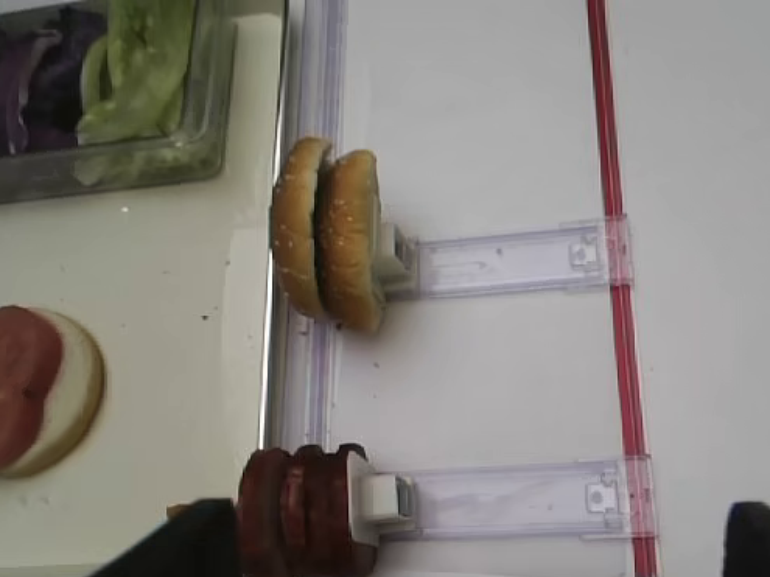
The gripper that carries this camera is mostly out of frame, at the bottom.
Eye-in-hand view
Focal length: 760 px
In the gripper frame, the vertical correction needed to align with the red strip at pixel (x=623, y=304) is 5 cm down.
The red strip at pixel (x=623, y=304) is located 29 cm from the end effector's fingertips.
